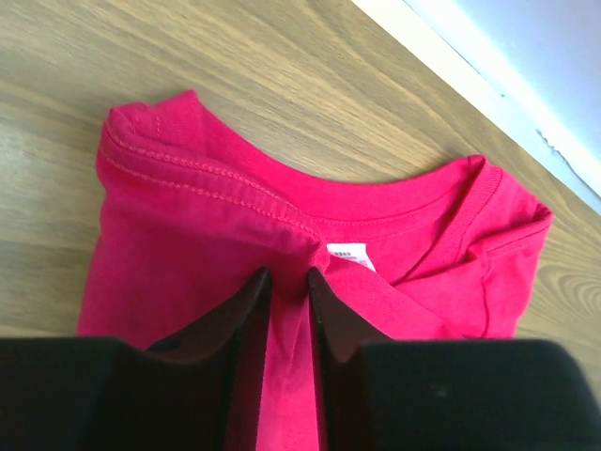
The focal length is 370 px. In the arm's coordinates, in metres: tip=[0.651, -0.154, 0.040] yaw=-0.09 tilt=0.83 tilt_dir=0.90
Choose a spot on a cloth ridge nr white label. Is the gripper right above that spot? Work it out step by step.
Cloth ridge nr white label: pixel (350, 254)
Where the gripper would land: (287, 276)
Gap right in the image ~ 0.039 m
Gap up in the image ~ 0.002 m
Image right, in the arm's axes = (cos(yaw), sin(yaw)) = (cos(-0.09), sin(-0.09)) = (0.996, -0.090)
Image up, in the arm's axes = (-sin(yaw), cos(yaw)) = (0.090, 0.996)
Move = gap right * image right + gap up * image up = 0.039 * (0.996, -0.090) + 0.002 * (0.090, 0.996) = (0.039, -0.002) m
Goal = tip + move = (0.651, -0.154) + (0.039, -0.002) = (0.690, -0.156) m
Length of the move = sqrt(0.039**2 + (-0.002)**2) = 0.039 m
Lined up (within 0.02 m)? 0.039 >= 0.02, so no
